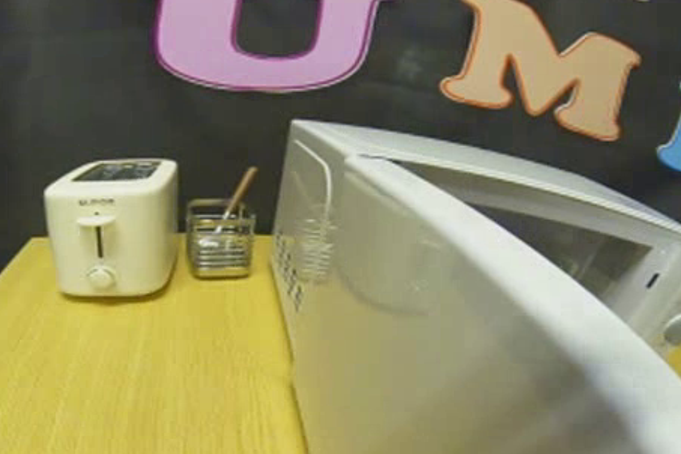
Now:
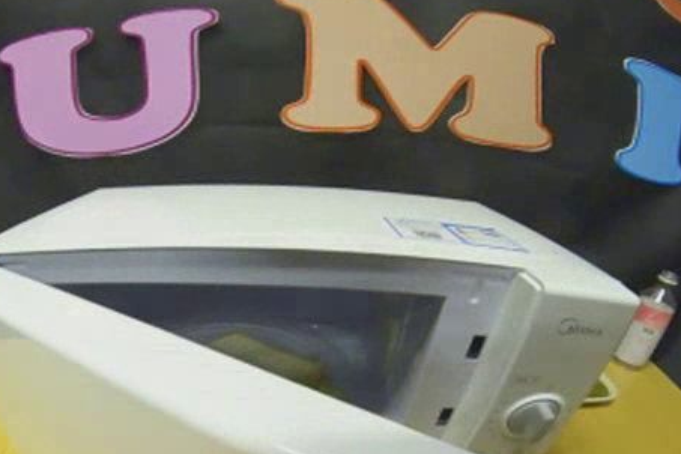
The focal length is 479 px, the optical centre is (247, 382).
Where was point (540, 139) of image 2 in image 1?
[612, 132]
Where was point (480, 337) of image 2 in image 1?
[656, 275]
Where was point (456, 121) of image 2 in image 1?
[561, 110]
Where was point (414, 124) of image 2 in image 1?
[533, 108]
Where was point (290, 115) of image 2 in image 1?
[448, 85]
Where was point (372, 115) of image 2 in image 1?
[506, 96]
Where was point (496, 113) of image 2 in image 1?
[589, 109]
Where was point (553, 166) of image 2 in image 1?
[615, 152]
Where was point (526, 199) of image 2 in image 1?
[594, 176]
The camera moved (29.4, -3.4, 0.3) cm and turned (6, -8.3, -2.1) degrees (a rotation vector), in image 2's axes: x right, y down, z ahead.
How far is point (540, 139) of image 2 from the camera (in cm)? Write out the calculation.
In image 1: (612, 132)
Lens distortion: too large to triangulate
Estimated depth ≈ 44.8 cm
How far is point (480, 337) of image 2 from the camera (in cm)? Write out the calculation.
In image 1: (656, 275)
Lens distortion: too large to triangulate
Estimated depth ≈ 26.9 cm
